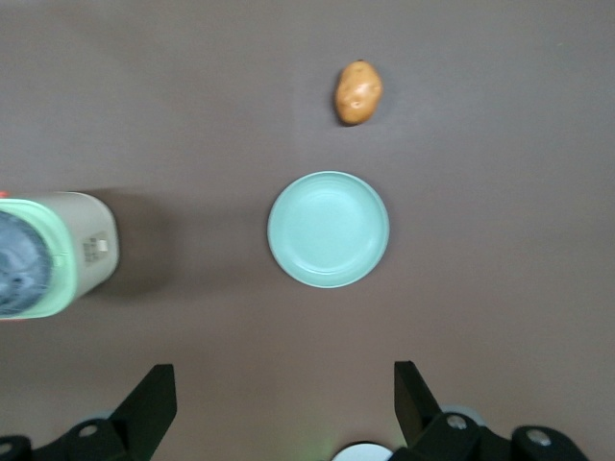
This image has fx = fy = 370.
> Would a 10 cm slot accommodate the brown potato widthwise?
Yep.
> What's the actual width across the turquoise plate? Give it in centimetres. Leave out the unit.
20.1
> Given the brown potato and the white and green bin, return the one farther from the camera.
brown potato
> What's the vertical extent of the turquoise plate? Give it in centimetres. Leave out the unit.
2.1
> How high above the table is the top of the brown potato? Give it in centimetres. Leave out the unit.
5.3
